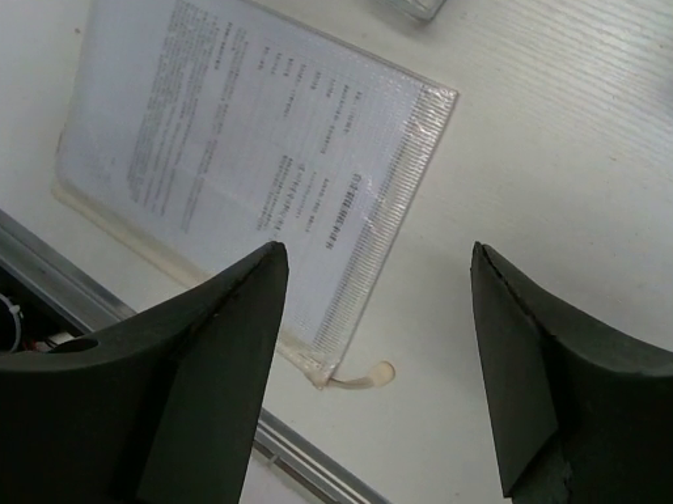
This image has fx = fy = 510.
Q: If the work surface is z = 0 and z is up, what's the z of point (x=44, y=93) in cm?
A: Roughly 0.0 cm
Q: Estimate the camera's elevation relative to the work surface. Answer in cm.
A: Roughly 32.8 cm
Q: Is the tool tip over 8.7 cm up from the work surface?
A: Yes
